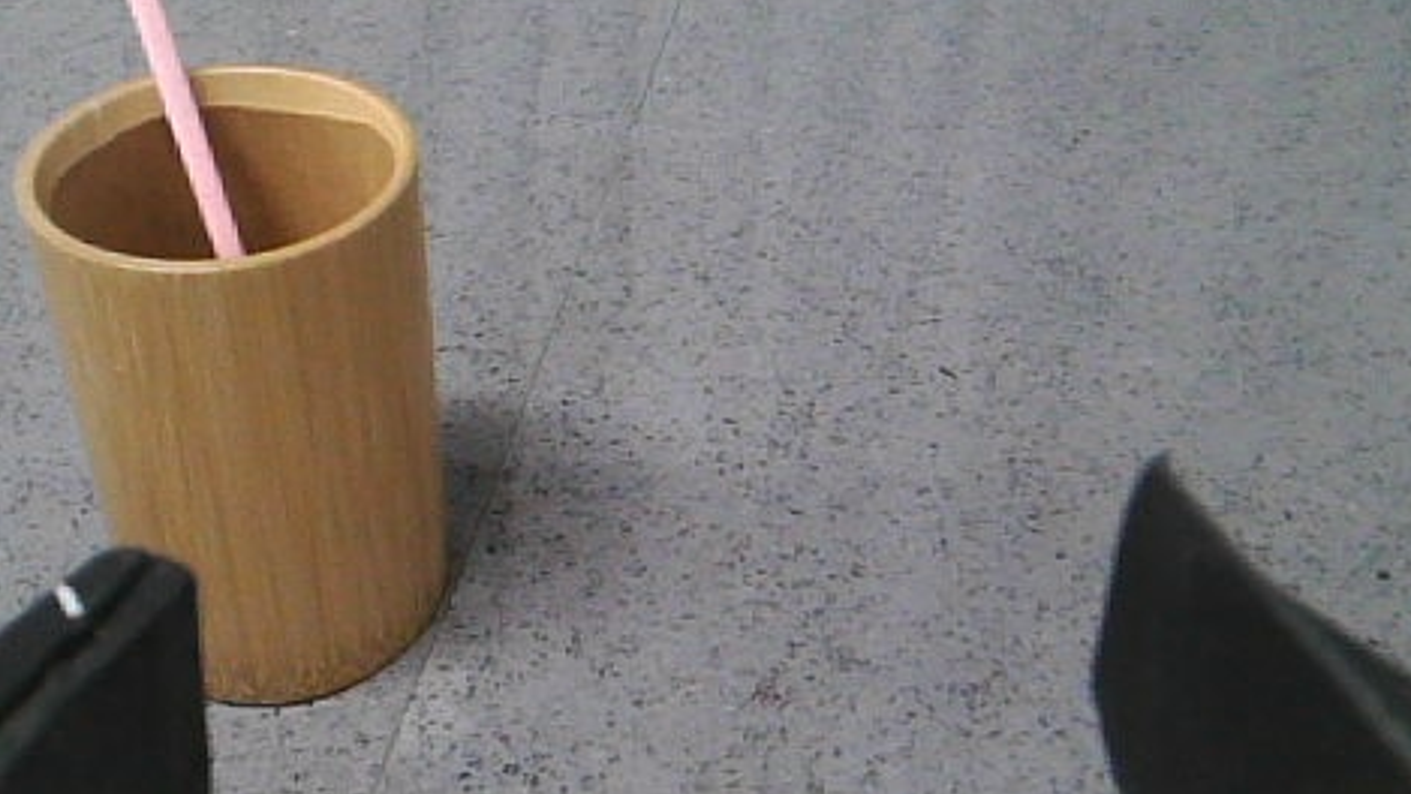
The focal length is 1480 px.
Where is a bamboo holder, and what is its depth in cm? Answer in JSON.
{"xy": [251, 392], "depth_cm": 30.1}
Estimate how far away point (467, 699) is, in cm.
35.7
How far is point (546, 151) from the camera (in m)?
0.558
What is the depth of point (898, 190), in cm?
53.7
